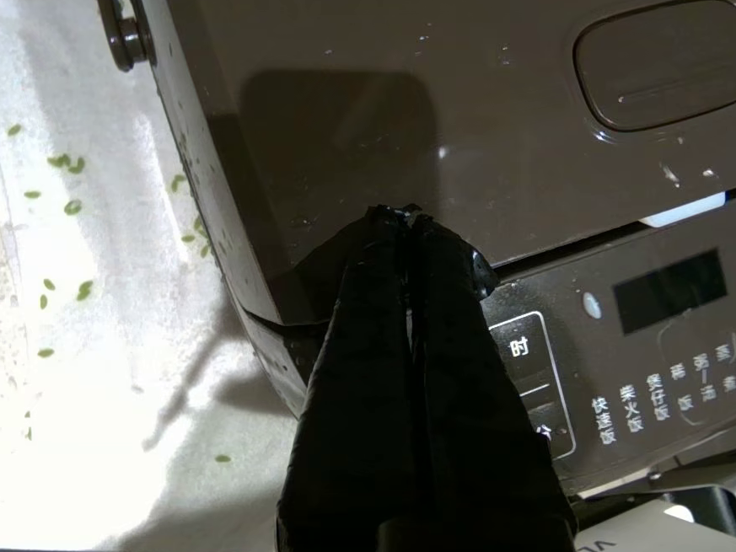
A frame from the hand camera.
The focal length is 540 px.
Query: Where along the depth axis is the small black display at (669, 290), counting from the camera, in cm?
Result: It's roughly 15.5 centimetres from the lens.
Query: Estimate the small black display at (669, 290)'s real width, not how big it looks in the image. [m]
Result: I'd put it at 0.015 metres.
